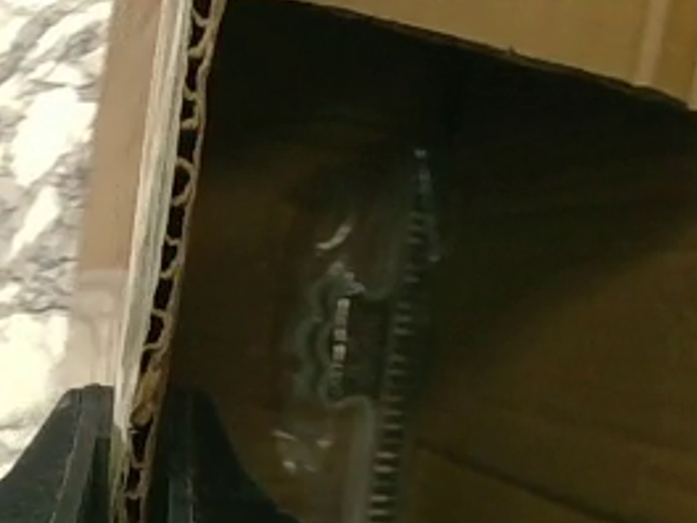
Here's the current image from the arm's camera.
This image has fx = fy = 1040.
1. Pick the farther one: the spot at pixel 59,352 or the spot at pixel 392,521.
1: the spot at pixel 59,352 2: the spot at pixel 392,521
1
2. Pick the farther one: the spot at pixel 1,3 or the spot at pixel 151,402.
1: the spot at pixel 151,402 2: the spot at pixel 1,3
2
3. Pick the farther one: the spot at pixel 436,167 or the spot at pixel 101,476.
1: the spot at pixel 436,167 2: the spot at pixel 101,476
1
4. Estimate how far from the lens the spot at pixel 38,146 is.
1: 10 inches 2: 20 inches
2
